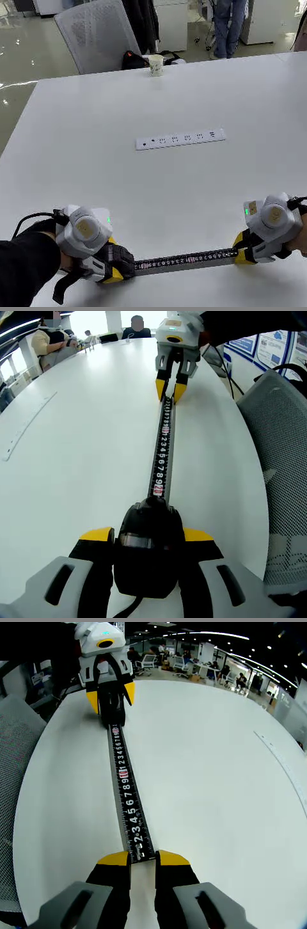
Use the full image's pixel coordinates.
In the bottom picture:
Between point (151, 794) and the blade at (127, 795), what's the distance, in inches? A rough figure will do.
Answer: ~1 in
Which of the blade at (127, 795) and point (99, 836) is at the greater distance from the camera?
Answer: the blade at (127, 795)
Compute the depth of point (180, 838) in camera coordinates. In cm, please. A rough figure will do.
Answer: ~13 cm
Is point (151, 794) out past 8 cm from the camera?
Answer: yes
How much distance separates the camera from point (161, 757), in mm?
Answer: ~198 mm
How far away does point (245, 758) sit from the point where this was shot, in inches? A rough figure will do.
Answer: ~9 in
